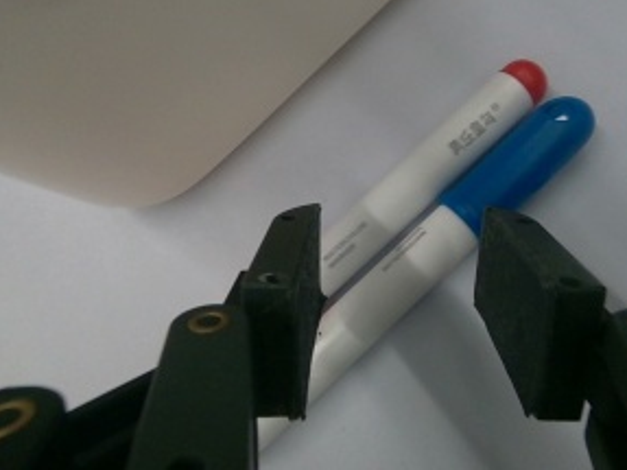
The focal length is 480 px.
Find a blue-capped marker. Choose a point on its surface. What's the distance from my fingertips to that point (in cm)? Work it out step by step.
Where the fingertips would meet: pixel (391, 244), depth ≈ 11.2 cm
Blue-capped marker: pixel (538, 147), depth ≈ 12.4 cm
Forward = object depth − fingertip depth = 12.4 − 11.2 = 1.2 cm
Right of the fingertips ≈ 4.0 cm
Down from the fingertips ≈ -2.4 cm
Distance = √(forward² + right² + down²) = √(1.2² + 4.0² + (-2.4)²) = 4.8 cm
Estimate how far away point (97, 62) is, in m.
0.092
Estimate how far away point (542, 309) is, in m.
0.071
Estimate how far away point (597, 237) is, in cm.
12.7
